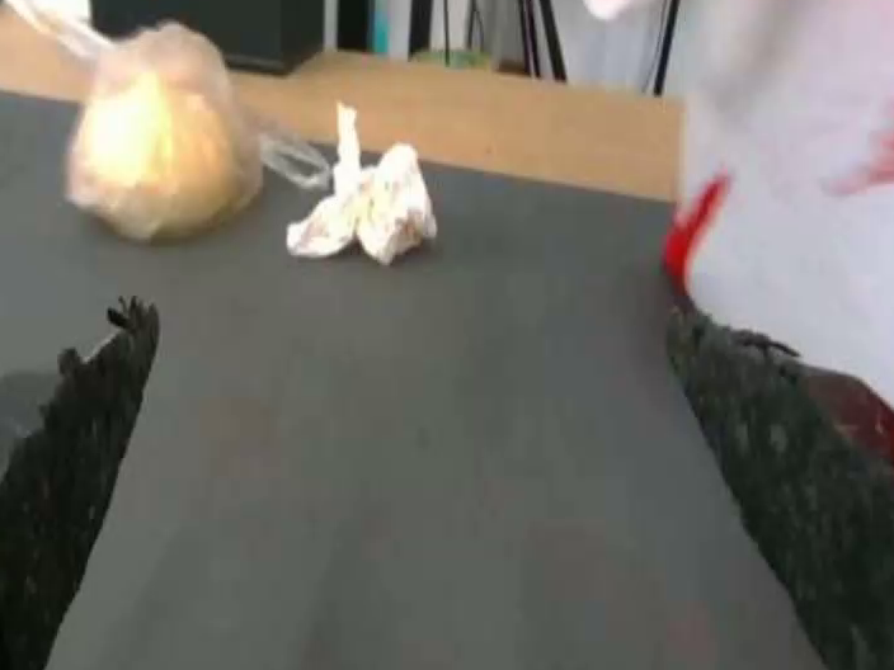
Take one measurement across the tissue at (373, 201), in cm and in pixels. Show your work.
Real span ~ 5.4 cm
Endpoints: (333, 185), (436, 228)
Span in the image = sqrt((436 - 333)**2 + (228 - 185)**2) = 112 px
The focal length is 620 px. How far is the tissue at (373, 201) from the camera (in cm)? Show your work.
Depth = focal length * real span / span in the image = 620 * 5.4 / 112 = 29.9 cm
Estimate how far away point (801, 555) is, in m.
0.090
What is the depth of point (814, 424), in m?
0.087
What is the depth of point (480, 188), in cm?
37.3
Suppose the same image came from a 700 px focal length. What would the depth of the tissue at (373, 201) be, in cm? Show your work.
Depth = focal length * real span / span in the image = 700 * 5.4 / 112 = 33.8 cm
